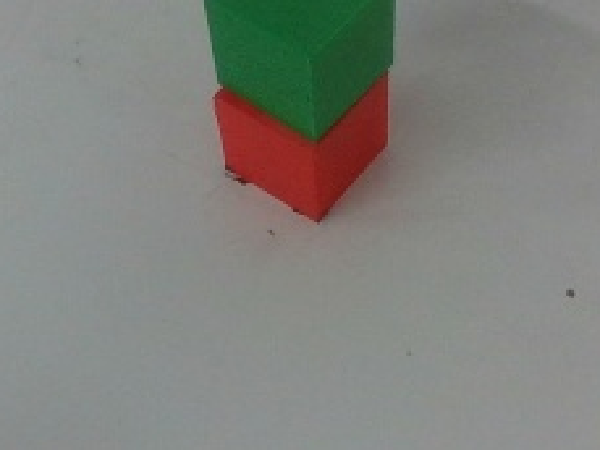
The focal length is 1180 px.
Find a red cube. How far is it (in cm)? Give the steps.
Location: (305, 171)
Edge pixels: (225, 158), (387, 143)
Apparent span = √((387 - 225)² + (158 - 143)²) = 163 px
Real span ≈ 6.7 cm
Depth = focal length · real span / apparent span = 1180 · 6.7 / 163 = 48.5 cm
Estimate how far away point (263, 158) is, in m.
0.472
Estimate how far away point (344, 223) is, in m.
0.482
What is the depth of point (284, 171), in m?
0.470
